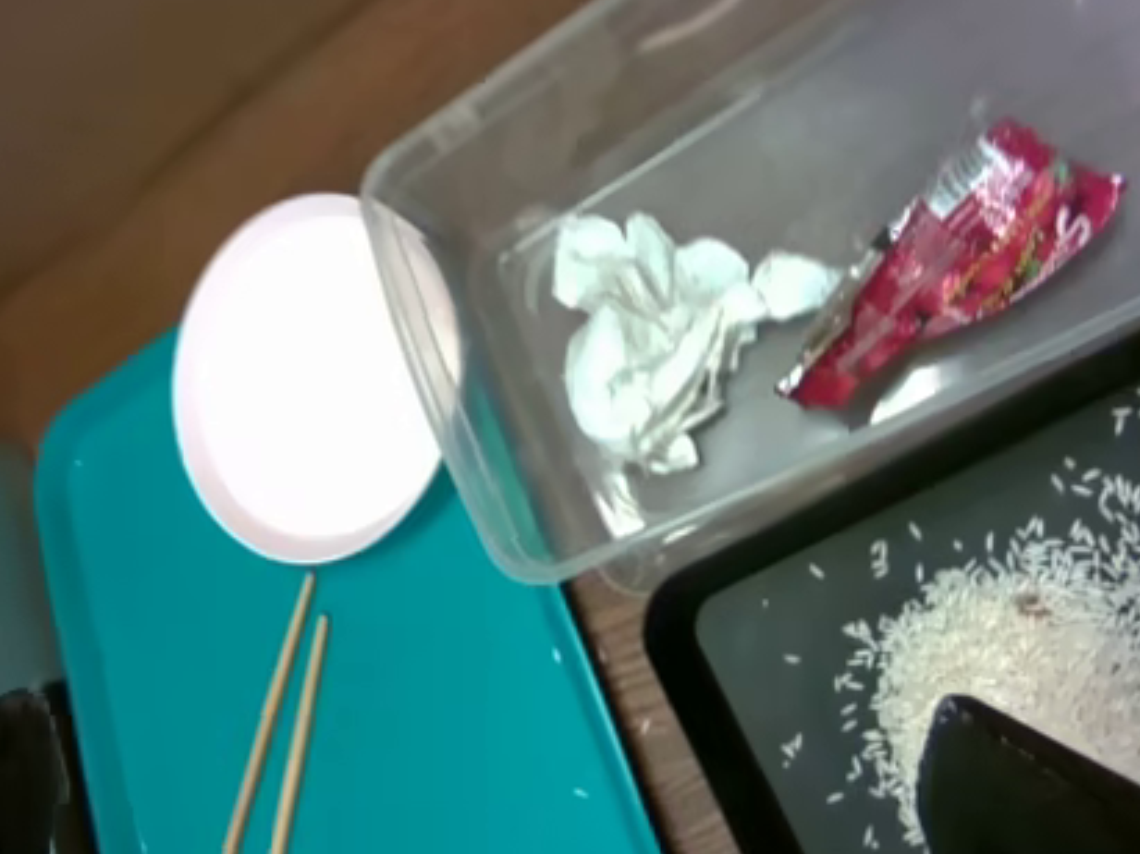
will need to grip the red shiny wrapper seen at column 950, row 267, how wide is it
1) 0.5 centimetres
2) 4.6 centimetres
3) 1.0 centimetres
4) 2.2 centimetres
=> 2
Need the red shiny wrapper seen at column 950, row 267's length.
1) 1.7 centimetres
2) 13.0 centimetres
3) 3.3 centimetres
4) 6.6 centimetres
=> 2
What's the camera's distance to the red shiny wrapper seen at column 950, row 267?
1) 33.6 centimetres
2) 50.9 centimetres
=> 1
